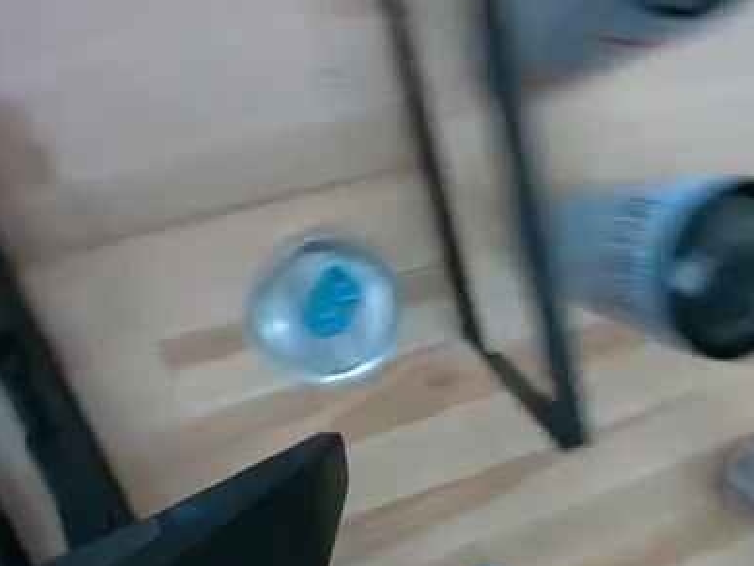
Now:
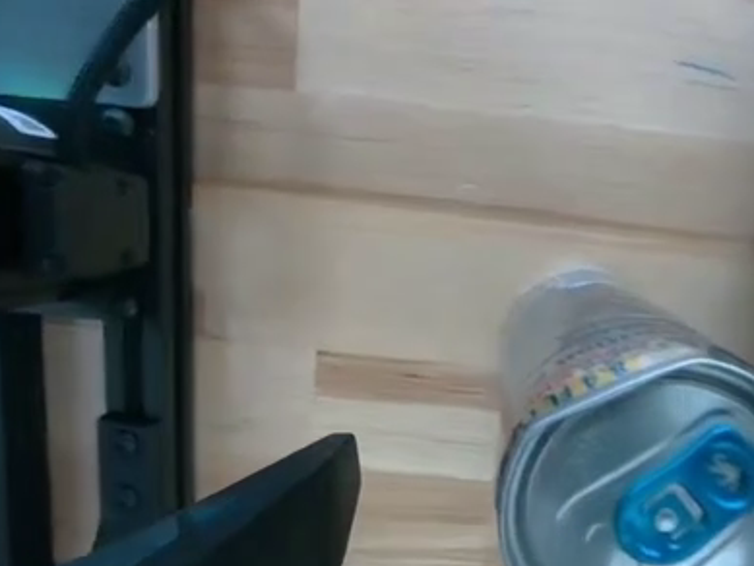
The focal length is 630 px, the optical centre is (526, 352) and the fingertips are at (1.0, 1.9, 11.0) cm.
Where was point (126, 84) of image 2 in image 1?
out of view
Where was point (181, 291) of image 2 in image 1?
[42, 339]
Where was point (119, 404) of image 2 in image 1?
[33, 429]
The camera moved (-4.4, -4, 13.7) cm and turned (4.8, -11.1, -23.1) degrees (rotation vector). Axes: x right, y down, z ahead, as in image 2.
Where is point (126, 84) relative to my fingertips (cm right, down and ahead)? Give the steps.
Match in image 1: out of view, so can't triangulate
Estimated depth ≈ 18.3 cm
Right of the camera ≈ -11.8 cm
Down from the camera ≈ -7.9 cm
From the fingertips = (right, down, depth) − fingertips = (-11.8, -7.9, 18.3) − (1.0, 1.9, 11.0) = (-12.8, -9.8, 7.3) cm
Between the fingers? no
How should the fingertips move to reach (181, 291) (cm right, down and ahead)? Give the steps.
Match in image 1: (42, 339)
Lens distortion: too large to triangulate
Estimated depth ≈ 21.3 cm
Right of the camera = (x − centre x) × depth ÷ focal length = (181 − 526) × 21.3 ÷ 630 = -11.7 cm
Down from the camera = (y − centre y) × depth ÷ focal length = (291 − 352) × 21.3 ÷ 630 = -2.1 cm
From the fingertips = (right, down, depth) − fingertips = (-11.7, -2.1, 21.3) − (1.0, 1.9, 11.0) = (-12.7, -4.0, 10.3) cm
Between the fingers? no
